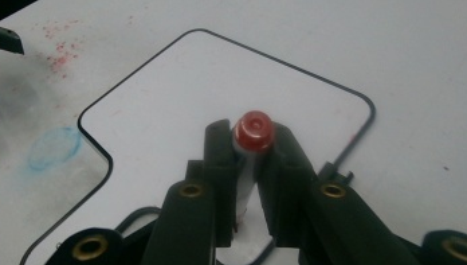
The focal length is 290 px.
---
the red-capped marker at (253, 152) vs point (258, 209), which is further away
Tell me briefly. Probably point (258, 209).
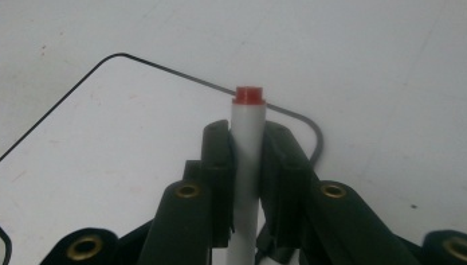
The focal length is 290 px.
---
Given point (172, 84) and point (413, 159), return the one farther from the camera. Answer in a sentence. I'd go with point (172, 84).
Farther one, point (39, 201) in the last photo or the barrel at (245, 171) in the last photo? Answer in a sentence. Point (39, 201) in the last photo, it's more distant.
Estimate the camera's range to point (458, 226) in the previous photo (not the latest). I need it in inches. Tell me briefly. Close to 6.4 inches.
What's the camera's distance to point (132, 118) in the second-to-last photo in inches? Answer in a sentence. The depth is 9.7 inches.
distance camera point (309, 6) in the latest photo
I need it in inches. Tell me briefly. 9.8 inches or so.
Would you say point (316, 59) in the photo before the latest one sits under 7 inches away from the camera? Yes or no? no
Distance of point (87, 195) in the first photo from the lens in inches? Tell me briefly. Roughly 8.0 inches from the viewpoint.
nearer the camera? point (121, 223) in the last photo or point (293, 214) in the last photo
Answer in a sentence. It's point (293, 214) in the last photo.
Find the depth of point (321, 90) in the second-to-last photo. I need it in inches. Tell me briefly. Close to 9.1 inches.
